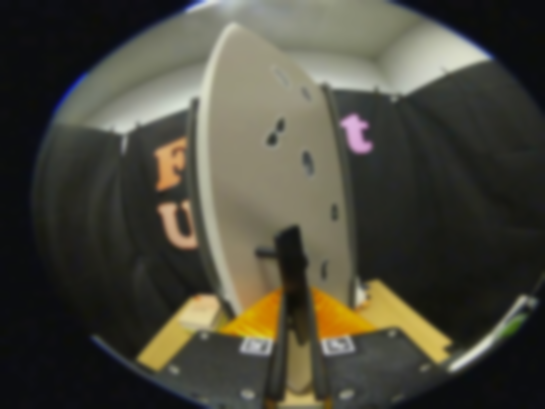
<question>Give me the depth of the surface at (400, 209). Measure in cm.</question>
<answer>approx. 82.5cm</answer>
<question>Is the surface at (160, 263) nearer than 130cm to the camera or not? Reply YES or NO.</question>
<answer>YES</answer>
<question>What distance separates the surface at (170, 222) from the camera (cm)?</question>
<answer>approx. 83.9cm</answer>
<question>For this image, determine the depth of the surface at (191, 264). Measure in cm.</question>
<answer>approx. 84.2cm</answer>
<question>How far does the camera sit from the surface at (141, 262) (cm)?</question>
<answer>approx. 81.9cm</answer>
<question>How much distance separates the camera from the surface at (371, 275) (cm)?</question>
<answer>approx. 86.5cm</answer>
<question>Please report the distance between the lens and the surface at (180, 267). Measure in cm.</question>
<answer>approx. 84.9cm</answer>
